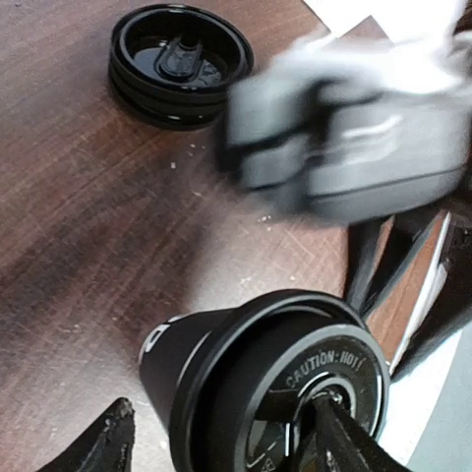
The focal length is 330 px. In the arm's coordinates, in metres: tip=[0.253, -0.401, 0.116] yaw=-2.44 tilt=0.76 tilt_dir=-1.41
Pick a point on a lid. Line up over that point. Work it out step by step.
Lid: at (177, 58)
Where the gripper would land: (225, 417)
Offset right in the image ~ -0.002 m
Offset up in the image ~ 0.189 m
Image right, in the arm's axes = (cos(yaw), sin(yaw)) = (cos(-2.44), sin(-2.44)) = (-0.764, -0.645)
Image up, in the arm's axes = (-sin(yaw), cos(yaw)) = (0.645, -0.764)
Move = offset right * image right + offset up * image up = -0.002 * (-0.764, -0.645) + 0.189 * (0.645, -0.764) = (0.123, -0.143) m
New position = tip + move = (0.253, -0.401) + (0.123, -0.143) = (0.376, -0.544) m
Length of the move = sqrt(0.123**2 + (-0.143)**2) = 0.189 m
Lined up before moving (within 0.02 m)? 0.189 >= 0.02, so no
